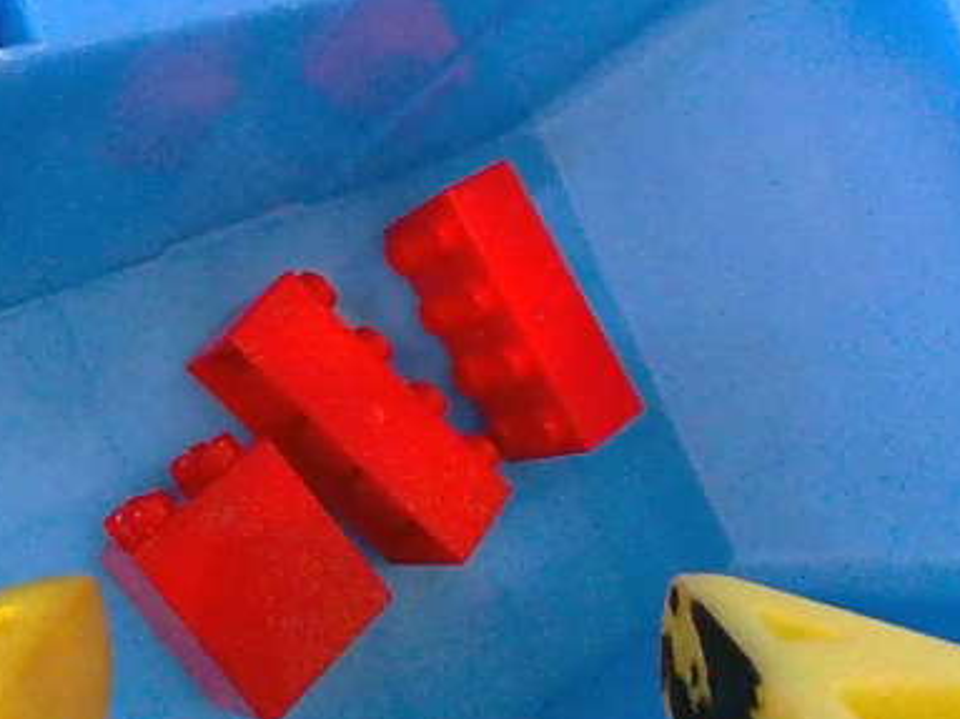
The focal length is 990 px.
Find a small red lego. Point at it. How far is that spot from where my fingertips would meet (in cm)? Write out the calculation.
Where the fingertips would meet: pixel (387, 629), depth ≈ 9.3 cm
Small red lego: pixel (537, 362), depth ≈ 20.9 cm
Ahead = object depth - fingertip depth = 20.9 - 9.3 = 11.6 cm
Right of the fingertips ≈ 3.4 cm
Down from the fingertips ≈ -1.3 cm
Straight-line distance = √(ahead² + right² + down²) = √(11.6² + 3.4² + (-1.3)²) = 12.2 cm
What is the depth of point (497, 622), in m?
0.221
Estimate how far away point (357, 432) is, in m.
0.185
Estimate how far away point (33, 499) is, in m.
0.187
